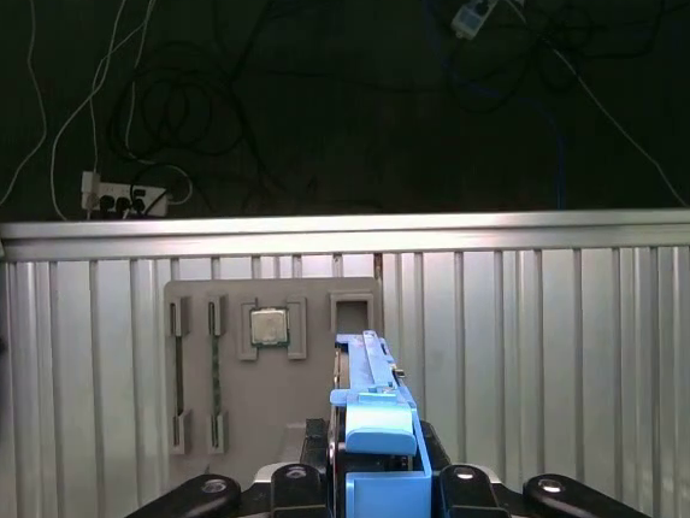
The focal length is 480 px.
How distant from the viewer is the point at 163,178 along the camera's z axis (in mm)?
1298

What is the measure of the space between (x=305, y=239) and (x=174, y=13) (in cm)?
113.4

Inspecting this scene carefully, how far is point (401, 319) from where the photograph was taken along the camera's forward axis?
0.474 meters

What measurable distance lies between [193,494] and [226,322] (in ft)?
1.192

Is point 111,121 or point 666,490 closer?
point 666,490

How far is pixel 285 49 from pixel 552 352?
1.122 m

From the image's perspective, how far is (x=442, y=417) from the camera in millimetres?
475

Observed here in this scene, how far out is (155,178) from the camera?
1298 millimetres

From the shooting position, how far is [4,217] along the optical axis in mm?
1290

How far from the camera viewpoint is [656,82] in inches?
52.61

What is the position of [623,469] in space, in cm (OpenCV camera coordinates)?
(28.4, 21.5, 48.1)

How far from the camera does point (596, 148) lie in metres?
1.339

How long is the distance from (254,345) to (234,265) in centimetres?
8.0

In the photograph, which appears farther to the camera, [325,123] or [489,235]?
[325,123]

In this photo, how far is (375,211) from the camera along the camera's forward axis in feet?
4.329

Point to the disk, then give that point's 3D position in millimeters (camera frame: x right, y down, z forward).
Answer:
[369,378], at (9, 43, 171)

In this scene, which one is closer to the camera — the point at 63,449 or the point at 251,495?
the point at 251,495

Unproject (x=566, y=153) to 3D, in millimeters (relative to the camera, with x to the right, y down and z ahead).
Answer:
(626, -298, 1337)

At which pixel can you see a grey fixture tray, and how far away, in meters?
(273, 410), 0.461 meters

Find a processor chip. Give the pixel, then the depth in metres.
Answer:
(269, 325), 0.450 metres
